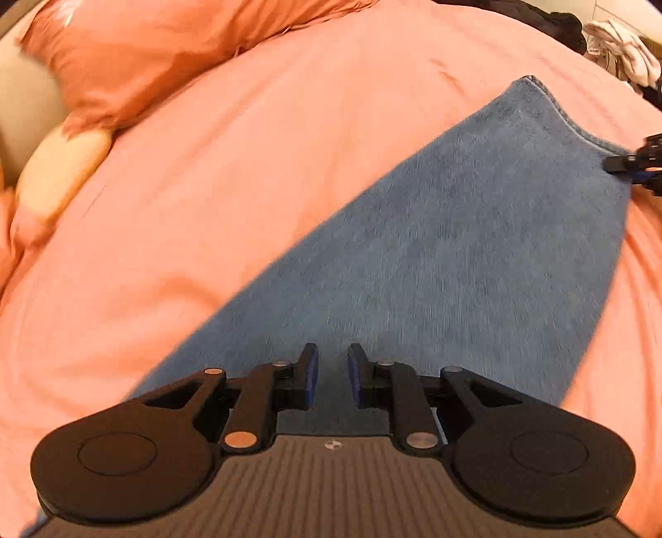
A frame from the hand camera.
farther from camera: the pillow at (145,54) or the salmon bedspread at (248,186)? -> The pillow.
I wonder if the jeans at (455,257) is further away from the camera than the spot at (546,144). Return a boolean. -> False
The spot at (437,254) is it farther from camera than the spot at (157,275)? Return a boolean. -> False
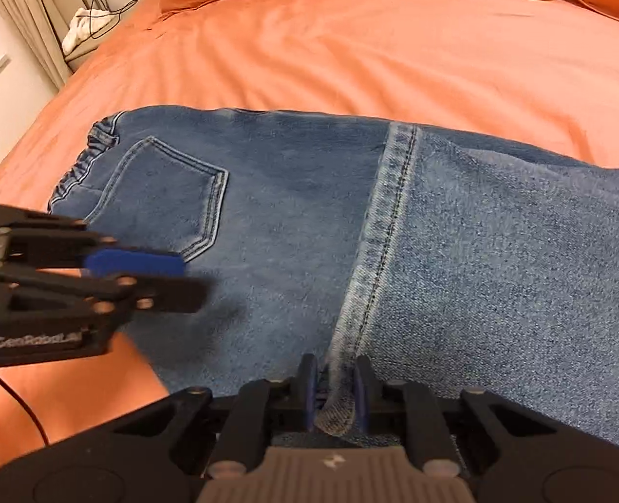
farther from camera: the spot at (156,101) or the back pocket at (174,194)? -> The spot at (156,101).
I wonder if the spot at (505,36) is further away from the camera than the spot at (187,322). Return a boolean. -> True
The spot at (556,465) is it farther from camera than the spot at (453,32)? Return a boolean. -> False
